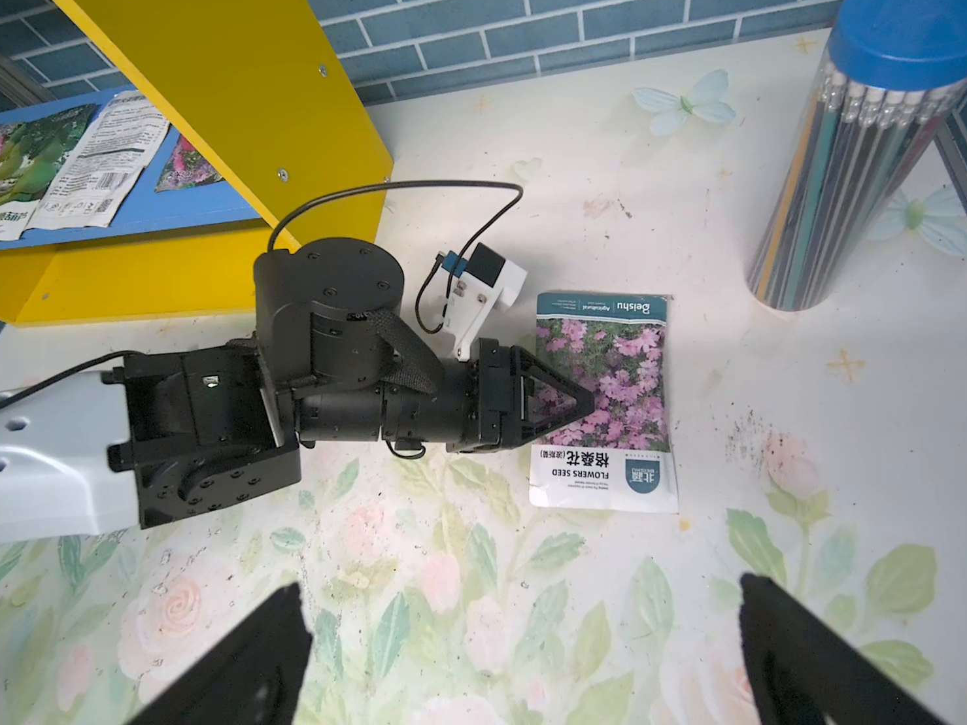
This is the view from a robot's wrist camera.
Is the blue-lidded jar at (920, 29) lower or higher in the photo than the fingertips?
higher
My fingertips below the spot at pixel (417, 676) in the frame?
no
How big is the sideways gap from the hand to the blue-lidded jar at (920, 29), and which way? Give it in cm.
right by 19.0 cm
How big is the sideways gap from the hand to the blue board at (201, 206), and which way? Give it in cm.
left by 26.7 cm
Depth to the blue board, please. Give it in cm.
37.5 cm
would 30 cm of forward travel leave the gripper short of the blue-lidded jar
no
